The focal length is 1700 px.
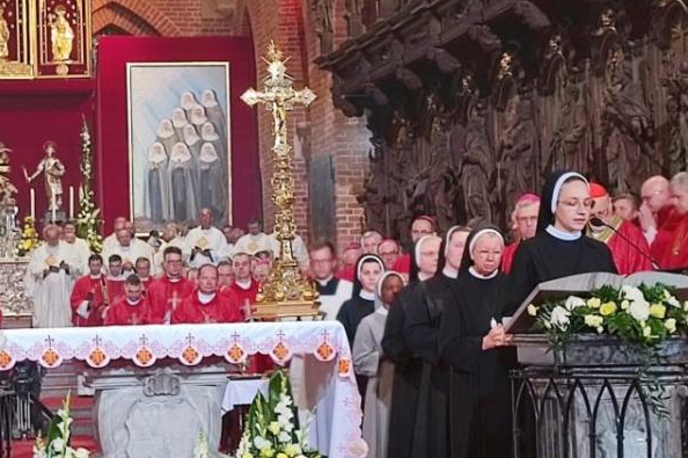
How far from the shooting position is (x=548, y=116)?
545 inches

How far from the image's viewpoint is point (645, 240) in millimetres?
10470

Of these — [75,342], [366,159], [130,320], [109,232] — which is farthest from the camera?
[109,232]

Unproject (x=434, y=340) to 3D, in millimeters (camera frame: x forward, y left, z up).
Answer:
(8826, -473, -578)

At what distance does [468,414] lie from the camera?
864 centimetres

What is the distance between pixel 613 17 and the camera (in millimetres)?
12553

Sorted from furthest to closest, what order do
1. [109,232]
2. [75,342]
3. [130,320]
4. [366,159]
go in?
1. [109,232]
2. [366,159]
3. [130,320]
4. [75,342]

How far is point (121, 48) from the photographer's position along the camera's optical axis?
25608 mm

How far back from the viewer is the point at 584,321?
19.6ft

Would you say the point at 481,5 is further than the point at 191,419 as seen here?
Yes

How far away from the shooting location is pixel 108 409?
9893mm

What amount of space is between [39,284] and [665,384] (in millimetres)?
16851

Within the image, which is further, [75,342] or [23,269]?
[23,269]

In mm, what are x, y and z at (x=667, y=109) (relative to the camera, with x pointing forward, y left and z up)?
(11612, -2204, 812)

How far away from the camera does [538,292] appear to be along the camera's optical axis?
617 centimetres

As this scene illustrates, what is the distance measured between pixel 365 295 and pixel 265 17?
14940 millimetres

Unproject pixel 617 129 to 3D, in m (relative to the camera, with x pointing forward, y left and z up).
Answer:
(12.32, -1.98, 0.72)

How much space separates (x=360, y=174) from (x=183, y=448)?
11.3 meters

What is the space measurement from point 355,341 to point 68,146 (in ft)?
57.5

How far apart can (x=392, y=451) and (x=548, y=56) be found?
5160mm

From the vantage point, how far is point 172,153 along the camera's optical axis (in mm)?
25513

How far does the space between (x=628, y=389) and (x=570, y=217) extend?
1.42 meters
